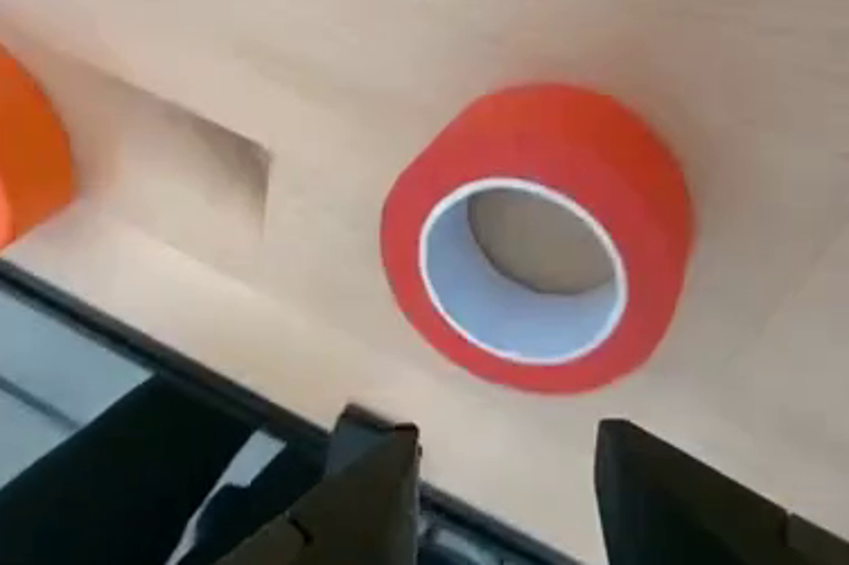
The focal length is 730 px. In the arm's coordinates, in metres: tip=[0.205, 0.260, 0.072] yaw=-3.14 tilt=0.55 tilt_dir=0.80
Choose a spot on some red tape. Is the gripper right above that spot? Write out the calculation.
Red tape: pixel (534, 236)
Going straight down, the gripper lands at: (615, 208)
Offset right in the picture ≈ -0.016 m
Offset up in the picture ≈ -0.012 m
Picture right, in the arm's axes = (cos(yaw), sin(yaw)) = (cos(-3.14), sin(-3.14)) = (-1.000, -0.002)
Picture up, in the arm's axes = (-sin(yaw), cos(yaw)) = (0.002, -1.000)
Move = offset right × picture right + offset up × picture up = -0.016 × (-1.000, -0.002) + (-0.012) × (0.002, -1.000) = (0.016, 0.012) m
Target = tip + move = (0.205, 0.260) + (0.016, 0.012) = (0.221, 0.272) m
Distance to move = √(0.016² + 0.012²) = 0.02000 m
Lined up (within 0.02 m)? 0.02000 ≥ 0.02, so no
